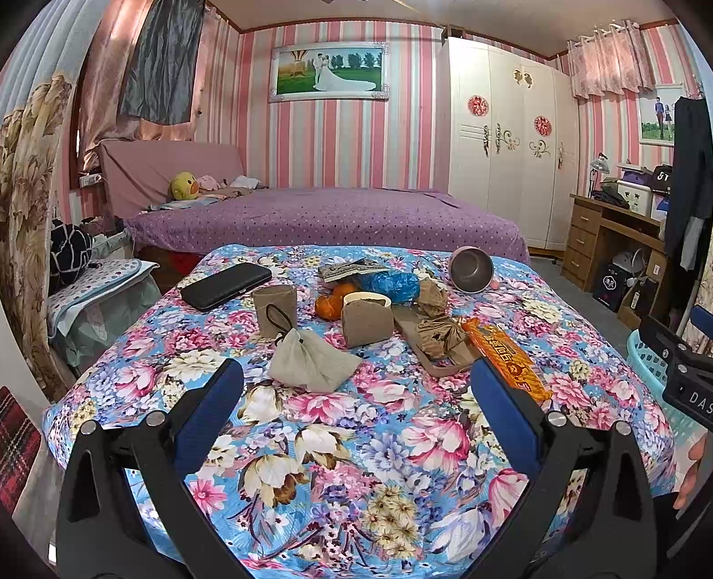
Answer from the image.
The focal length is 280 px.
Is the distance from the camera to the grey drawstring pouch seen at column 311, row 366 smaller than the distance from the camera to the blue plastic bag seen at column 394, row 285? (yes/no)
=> Yes
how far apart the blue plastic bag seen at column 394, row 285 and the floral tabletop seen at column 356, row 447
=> Approximately 23 centimetres
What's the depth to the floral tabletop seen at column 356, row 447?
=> Approximately 19 centimetres
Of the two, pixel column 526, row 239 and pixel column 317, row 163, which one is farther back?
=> Pixel column 317, row 163
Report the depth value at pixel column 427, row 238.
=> Approximately 111 centimetres
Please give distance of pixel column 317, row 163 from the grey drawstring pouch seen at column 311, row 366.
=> Approximately 297 centimetres
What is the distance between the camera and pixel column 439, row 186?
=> Approximately 259 centimetres
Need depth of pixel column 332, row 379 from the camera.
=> Approximately 25 centimetres
